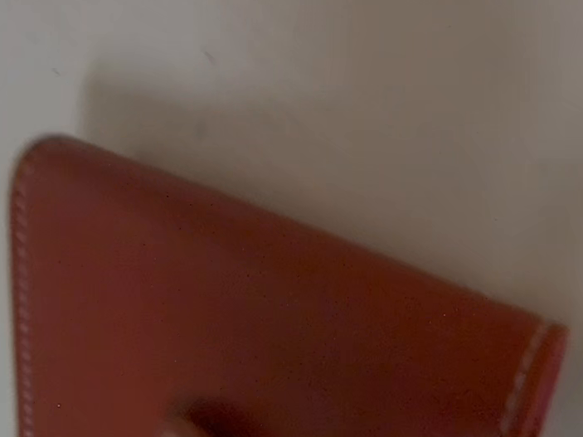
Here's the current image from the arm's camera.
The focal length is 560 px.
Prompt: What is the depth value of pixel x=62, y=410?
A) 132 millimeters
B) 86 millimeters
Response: A) 132 millimeters

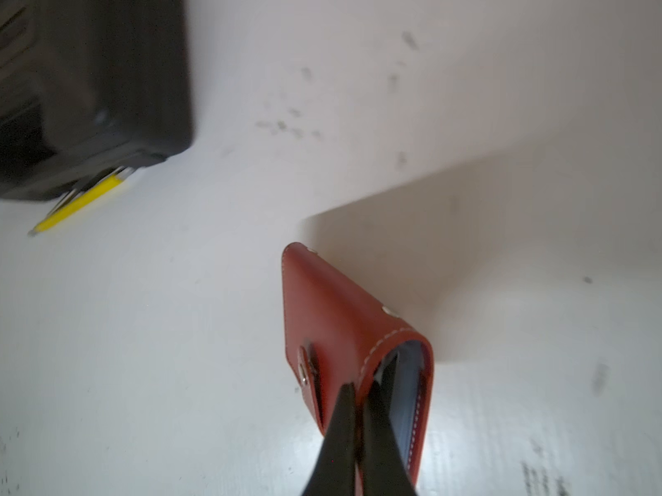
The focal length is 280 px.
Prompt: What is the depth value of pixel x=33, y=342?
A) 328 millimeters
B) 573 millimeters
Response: A) 328 millimeters

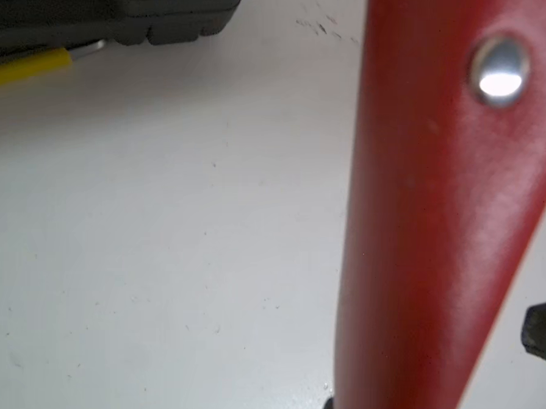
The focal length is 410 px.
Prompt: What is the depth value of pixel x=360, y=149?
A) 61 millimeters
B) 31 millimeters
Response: A) 61 millimeters

